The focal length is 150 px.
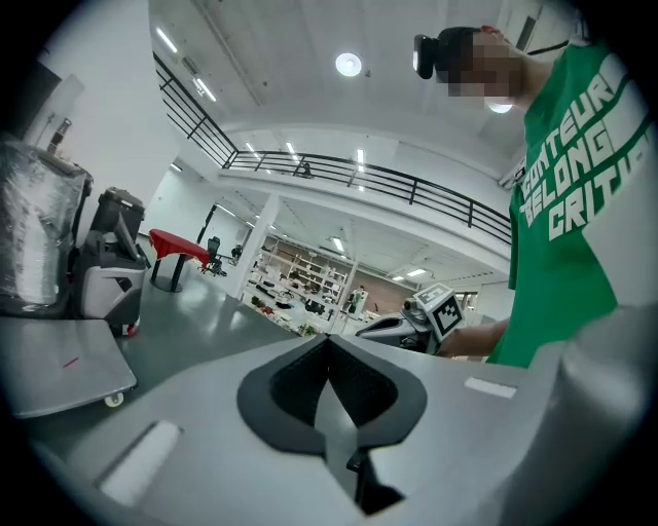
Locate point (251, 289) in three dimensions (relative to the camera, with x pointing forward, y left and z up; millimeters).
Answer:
(3076, 1638, -610)

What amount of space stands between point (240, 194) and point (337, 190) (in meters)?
4.003

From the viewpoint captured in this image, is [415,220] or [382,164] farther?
[382,164]

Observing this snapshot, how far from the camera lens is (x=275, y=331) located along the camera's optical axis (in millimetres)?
2378

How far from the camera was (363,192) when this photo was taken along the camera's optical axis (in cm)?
262.3

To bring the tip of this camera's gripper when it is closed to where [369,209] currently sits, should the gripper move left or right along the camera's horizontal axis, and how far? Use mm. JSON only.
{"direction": "right", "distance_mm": 708}

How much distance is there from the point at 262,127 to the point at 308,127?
6.075 ft

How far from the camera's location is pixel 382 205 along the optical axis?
2517 mm

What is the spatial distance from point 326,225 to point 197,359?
4202mm

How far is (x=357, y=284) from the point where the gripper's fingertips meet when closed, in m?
6.719

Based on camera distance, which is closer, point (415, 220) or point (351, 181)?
point (415, 220)

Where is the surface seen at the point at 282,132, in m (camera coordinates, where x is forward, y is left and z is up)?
(5.313, 1.955, 5.413)

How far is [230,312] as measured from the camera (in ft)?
7.338

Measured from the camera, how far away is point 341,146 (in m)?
5.101

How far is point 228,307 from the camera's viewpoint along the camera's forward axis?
7.810 ft

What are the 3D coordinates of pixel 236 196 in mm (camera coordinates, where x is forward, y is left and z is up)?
(4761, 3197, 2228)

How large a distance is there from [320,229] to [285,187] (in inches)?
87.40

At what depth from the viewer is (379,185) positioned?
291.7 centimetres

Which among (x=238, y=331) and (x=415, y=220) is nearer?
(x=238, y=331)

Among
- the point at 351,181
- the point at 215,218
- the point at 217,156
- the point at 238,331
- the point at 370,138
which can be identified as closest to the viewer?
the point at 238,331

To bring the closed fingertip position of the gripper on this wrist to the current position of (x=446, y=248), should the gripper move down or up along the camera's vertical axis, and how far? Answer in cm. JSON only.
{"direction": "up", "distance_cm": 26.9}

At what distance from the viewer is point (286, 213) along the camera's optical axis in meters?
4.759

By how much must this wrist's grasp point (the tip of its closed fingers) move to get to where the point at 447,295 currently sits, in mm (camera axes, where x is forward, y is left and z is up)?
(122, -201, -8)

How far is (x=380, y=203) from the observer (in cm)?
252.5

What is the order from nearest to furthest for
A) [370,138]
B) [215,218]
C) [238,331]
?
1. [238,331]
2. [370,138]
3. [215,218]

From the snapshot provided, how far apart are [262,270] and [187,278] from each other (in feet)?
5.312

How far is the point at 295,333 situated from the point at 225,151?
555.6cm
